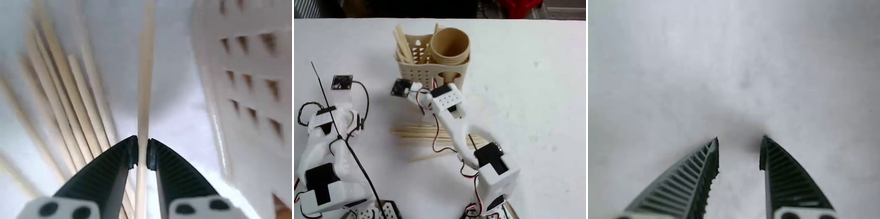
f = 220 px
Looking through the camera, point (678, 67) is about 13.4 centimeters away.
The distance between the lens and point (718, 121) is 14.3 centimeters.
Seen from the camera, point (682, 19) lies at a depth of 12.6 centimeters.
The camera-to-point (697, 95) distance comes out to 13.9 centimeters.
